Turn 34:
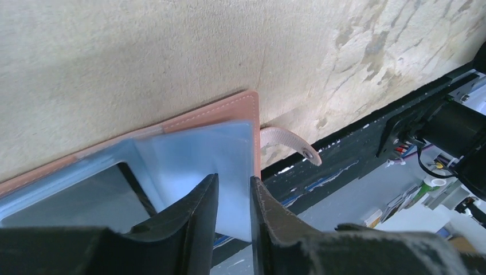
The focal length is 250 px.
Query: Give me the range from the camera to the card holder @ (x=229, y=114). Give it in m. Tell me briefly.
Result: The card holder @ (x=229, y=114) is at a depth of 0.152 metres.
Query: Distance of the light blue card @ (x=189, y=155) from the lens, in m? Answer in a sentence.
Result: The distance between the camera and the light blue card @ (x=189, y=155) comes out to 0.139 metres.
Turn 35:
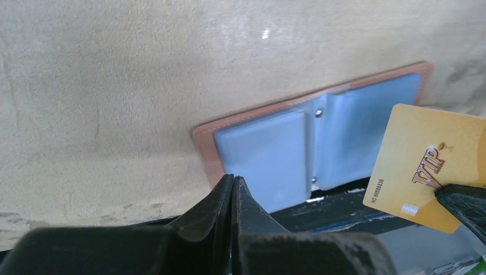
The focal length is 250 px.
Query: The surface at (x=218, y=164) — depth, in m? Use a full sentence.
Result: In camera coordinates, the surface at (x=218, y=164) has a depth of 0.161 metres.
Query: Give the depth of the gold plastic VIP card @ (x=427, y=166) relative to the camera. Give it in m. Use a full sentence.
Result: Relative to the camera, the gold plastic VIP card @ (x=427, y=166) sits at a depth of 0.139 metres.
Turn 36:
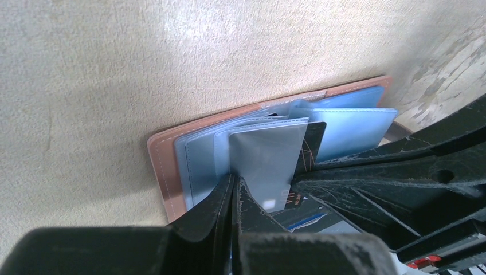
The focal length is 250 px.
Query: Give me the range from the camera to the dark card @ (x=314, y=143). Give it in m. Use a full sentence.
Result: The z-distance from the camera to the dark card @ (x=314, y=143) is 0.148 metres.
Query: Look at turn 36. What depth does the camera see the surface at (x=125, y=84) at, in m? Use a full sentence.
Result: The range from the camera to the surface at (x=125, y=84) is 0.090 metres.
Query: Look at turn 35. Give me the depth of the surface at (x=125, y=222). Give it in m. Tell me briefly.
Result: The surface at (x=125, y=222) is at a depth of 0.184 metres.
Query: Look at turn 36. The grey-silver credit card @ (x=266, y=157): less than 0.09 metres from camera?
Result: No
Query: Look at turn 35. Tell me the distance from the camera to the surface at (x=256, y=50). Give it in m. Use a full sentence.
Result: From the lens, the surface at (x=256, y=50) is about 0.124 metres away.
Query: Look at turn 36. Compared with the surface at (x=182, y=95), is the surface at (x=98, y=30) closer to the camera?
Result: Yes
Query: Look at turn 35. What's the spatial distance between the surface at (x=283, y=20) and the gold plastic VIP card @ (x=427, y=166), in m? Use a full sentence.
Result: The 3D distance between the surface at (x=283, y=20) and the gold plastic VIP card @ (x=427, y=166) comes to 0.115 metres.
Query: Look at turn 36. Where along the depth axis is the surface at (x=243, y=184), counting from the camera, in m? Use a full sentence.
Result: Judging by eye, the surface at (x=243, y=184) is 0.123 metres from the camera.
